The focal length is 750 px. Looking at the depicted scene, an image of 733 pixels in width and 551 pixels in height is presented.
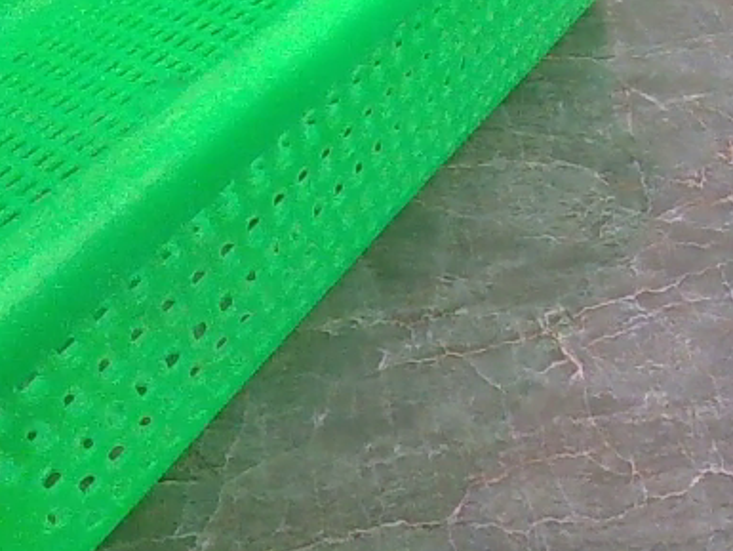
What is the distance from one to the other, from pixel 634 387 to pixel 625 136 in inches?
3.67

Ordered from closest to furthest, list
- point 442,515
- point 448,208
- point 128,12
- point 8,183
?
point 442,515 < point 448,208 < point 8,183 < point 128,12

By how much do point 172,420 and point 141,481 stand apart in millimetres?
15

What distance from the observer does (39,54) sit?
291 millimetres

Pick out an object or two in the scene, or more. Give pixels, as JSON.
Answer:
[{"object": "green plastic mesh basket", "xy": [109, 203]}]

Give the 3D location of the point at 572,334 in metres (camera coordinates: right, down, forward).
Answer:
(0.052, 0.015, 0.186)

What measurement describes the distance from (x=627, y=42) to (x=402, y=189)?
0.119 meters

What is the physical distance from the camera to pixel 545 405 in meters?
0.175

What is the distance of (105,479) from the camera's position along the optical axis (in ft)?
0.481

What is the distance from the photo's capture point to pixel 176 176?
103 mm

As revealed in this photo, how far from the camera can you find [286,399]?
18.5 centimetres

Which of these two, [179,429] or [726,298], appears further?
[726,298]

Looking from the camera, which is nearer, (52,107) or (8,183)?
(8,183)

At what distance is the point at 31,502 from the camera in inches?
5.12

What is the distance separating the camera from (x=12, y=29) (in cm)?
30.2

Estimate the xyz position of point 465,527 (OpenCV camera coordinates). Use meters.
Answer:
(0.021, 0.054, 0.158)

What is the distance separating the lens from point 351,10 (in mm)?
121

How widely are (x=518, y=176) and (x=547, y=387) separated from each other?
7.5cm
